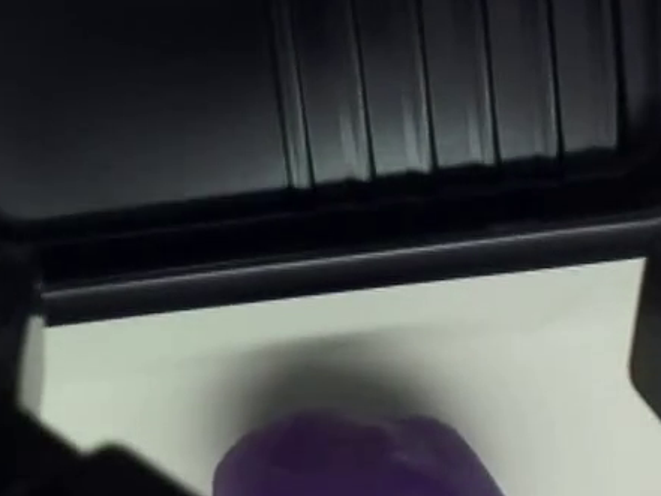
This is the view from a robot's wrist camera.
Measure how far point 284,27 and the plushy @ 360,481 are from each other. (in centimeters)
About 12.6 cm apart.
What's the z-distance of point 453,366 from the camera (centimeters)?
35.2 cm, roughly.
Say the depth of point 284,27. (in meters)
Roughly 0.312 m from the viewpoint.
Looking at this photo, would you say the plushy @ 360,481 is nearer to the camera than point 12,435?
No.
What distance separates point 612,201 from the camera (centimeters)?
Close to 31.9 cm.
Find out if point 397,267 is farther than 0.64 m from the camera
No.
